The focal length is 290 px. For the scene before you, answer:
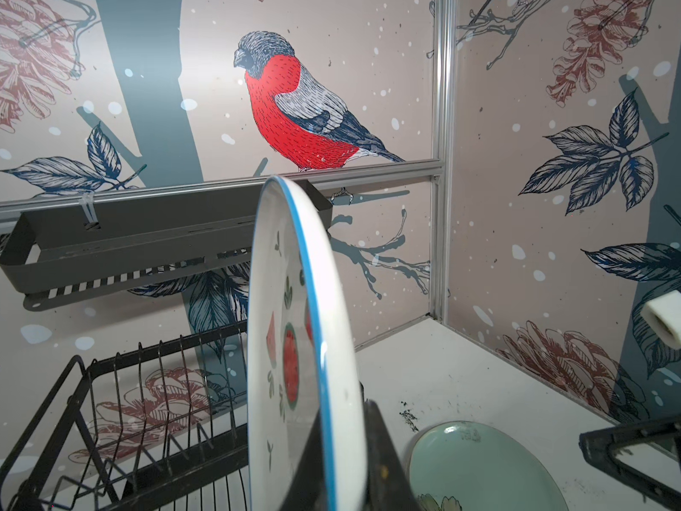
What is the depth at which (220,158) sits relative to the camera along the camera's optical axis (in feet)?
1.75

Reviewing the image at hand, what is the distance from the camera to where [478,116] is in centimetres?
64.9

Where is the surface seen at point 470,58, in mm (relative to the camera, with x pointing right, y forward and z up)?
(297, 637, 420)

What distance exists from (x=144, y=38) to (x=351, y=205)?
1.502 feet

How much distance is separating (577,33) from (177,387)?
93.6 centimetres

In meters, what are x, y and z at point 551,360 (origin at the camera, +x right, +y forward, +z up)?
(0.471, 0.633, -0.217)

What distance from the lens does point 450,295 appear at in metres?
0.86

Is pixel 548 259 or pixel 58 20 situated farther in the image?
pixel 548 259

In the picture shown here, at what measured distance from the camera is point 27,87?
396mm

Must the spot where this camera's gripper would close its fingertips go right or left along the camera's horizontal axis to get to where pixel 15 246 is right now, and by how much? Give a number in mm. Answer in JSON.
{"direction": "left", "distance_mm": 374}

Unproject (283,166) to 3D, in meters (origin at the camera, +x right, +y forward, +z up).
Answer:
(-0.117, 0.591, 0.172)

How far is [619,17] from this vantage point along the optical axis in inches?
16.25

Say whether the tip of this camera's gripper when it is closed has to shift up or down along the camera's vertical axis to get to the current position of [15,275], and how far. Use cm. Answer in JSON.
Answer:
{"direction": "up", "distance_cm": 3.0}

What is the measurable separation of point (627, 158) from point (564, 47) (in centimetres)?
20.6

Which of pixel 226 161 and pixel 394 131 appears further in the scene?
pixel 394 131

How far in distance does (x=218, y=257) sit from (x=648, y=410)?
0.77 metres

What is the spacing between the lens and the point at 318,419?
0.252ft

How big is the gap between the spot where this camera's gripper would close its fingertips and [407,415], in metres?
0.53

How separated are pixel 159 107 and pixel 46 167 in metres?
0.18

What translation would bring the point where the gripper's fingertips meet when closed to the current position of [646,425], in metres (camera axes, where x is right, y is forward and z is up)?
(0.174, 0.067, -0.042)

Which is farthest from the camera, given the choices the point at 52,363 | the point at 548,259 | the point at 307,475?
the point at 548,259

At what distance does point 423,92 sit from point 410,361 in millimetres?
620

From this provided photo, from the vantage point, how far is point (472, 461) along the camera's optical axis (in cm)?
45.0

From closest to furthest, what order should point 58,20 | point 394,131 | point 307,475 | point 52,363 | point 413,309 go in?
1. point 307,475
2. point 58,20
3. point 52,363
4. point 394,131
5. point 413,309

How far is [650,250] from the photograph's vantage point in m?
0.45

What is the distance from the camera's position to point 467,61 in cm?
64.4

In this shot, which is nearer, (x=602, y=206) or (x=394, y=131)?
(x=602, y=206)
